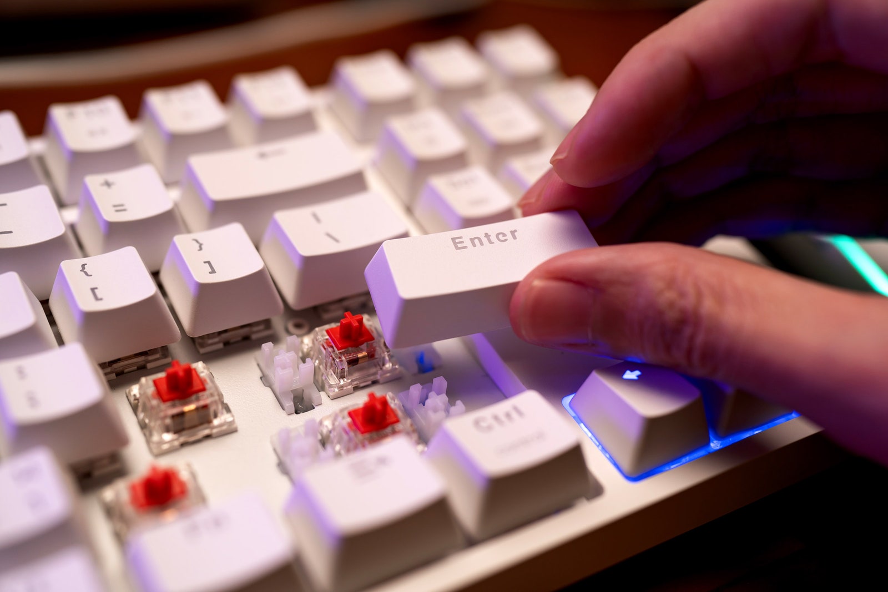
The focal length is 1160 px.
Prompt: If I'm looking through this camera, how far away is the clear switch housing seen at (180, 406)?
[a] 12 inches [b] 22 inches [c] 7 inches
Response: c

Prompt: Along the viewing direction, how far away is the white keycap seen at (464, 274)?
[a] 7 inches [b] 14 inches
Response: a

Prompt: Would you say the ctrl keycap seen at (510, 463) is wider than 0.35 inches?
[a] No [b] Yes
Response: b

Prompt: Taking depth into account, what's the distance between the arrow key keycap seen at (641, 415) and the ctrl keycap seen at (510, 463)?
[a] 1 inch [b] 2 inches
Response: a

